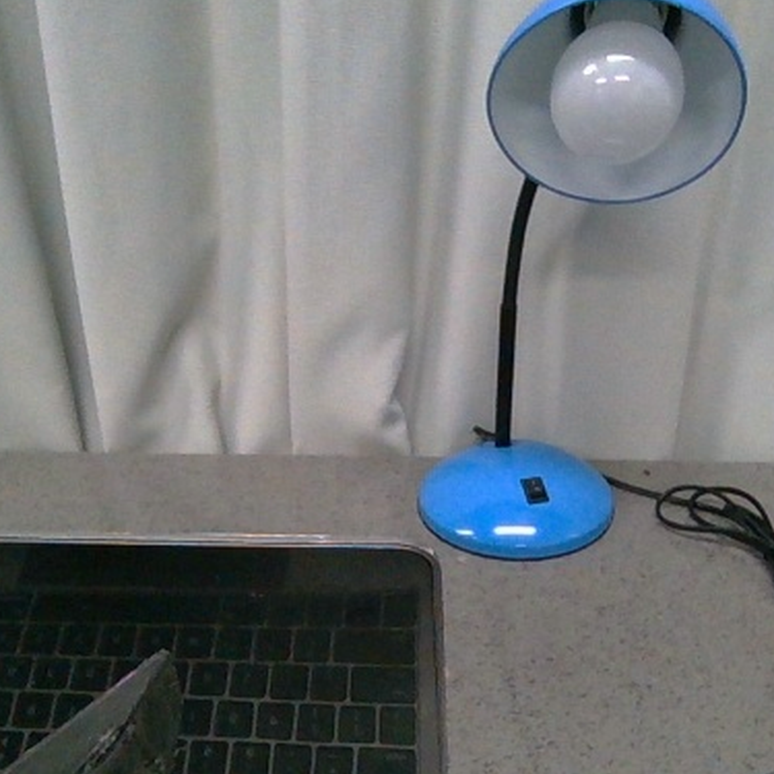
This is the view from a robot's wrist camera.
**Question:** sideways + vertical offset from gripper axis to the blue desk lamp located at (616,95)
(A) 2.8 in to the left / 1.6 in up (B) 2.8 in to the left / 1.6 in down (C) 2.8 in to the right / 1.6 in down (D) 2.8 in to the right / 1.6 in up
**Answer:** (D) 2.8 in to the right / 1.6 in up

